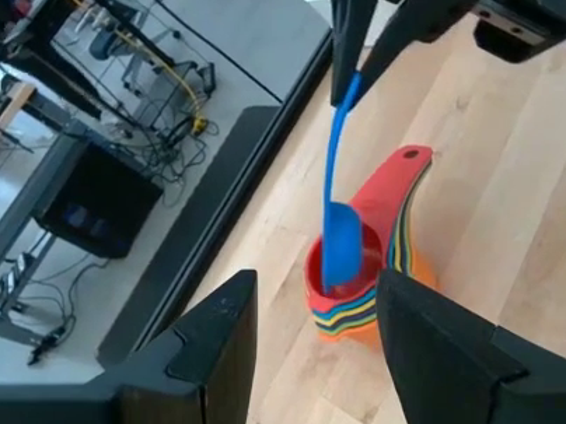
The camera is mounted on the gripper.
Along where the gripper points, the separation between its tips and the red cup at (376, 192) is 20.1 centimetres.
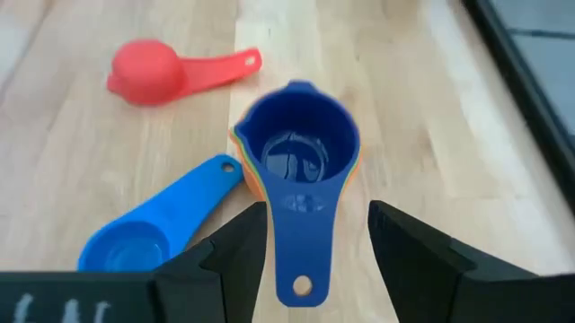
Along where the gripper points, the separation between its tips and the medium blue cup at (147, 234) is 6.7 centimetres.
